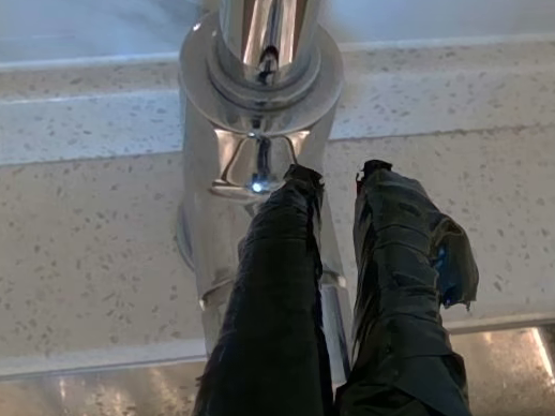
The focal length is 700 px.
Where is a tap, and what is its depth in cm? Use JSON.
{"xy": [257, 54], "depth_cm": 16.5}
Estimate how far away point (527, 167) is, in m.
0.300
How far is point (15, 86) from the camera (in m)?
0.260
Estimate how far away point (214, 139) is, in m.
0.189
